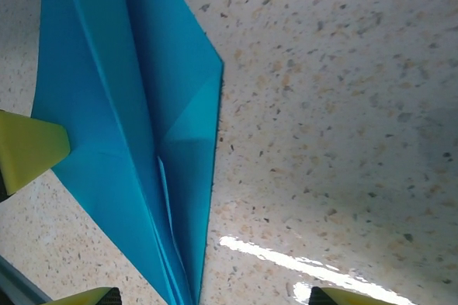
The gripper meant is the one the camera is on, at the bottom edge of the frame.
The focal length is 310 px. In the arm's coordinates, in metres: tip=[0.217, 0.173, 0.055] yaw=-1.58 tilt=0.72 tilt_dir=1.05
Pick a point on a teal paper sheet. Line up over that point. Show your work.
Teal paper sheet: at (129, 71)
Where the gripper would land: (284, 256)
Offset right in the picture ≈ -0.076 m
Offset up in the picture ≈ 0.085 m
Picture right, in the arm's axes = (cos(yaw), sin(yaw)) = (cos(-1.58), sin(-1.58)) = (-0.009, -1.000)
Picture up, in the arm's axes = (-sin(yaw), cos(yaw)) = (1.000, -0.009)
Move = offset right × picture right + offset up × picture up = -0.076 × (-0.009, -1.000) + 0.085 × (1.000, -0.009) = (0.086, 0.075) m
Goal = tip + move = (0.217, 0.173) + (0.086, 0.075) = (0.303, 0.248) m
Distance to move = √(0.086² + 0.075²) = 0.114 m
Lined up to begin with (within 0.02 m)? 0.114 ≥ 0.02, so no
